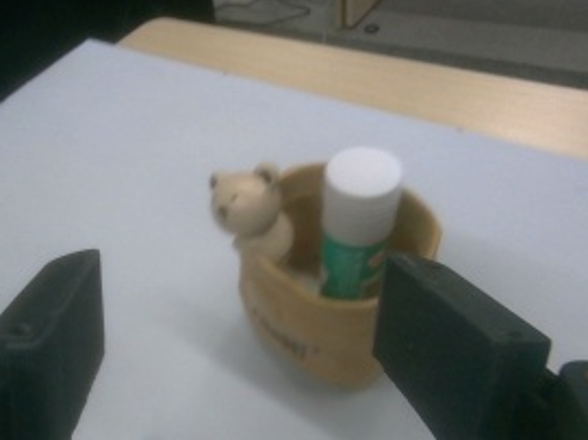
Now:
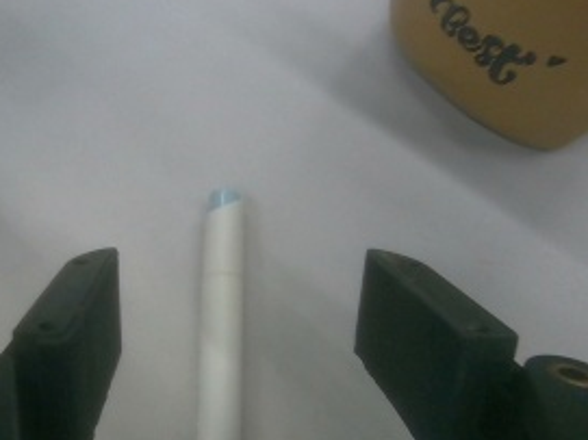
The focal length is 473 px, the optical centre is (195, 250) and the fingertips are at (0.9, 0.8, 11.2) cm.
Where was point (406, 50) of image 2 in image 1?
[256, 331]
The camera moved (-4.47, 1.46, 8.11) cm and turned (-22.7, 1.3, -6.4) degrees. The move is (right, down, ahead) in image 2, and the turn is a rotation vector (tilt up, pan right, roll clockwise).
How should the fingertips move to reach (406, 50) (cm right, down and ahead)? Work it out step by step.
In image 1: (256, 331)
Lens distortion: small
Without the rotation = (256, 331) rotated by (22.7, -1.3, 6.4) degrees = (247, 147)
Disparity in x = 247 - 406 = -159 px
Pixels from centre = 247 - 195 = 52 px
Depth = (focal length · move right - pixels from centre · move ahead) / disparity = (473 · (-4.47) - 52 · 8.11) / (-159) = (-2114.31 - 421.72) / (-159) = -2536.03 / (-159) = 15.9 cm
Right of the camera = (x - centre x) · depth / focal length = (406 - 195) · 15.9 / 473 = 7.1 cm
Down from the camera = (y - centre y) · depth / focal length = (50 - 250) · 15.9 / 473 = -6.7 cm
From the fingertips = (right, down, depth) - fingertips = (7.1, -6.7, 15.9) - (0.9, 0.8, 11.2) = (6.2, -7.5, 4.7) cm
Between the fingers? no
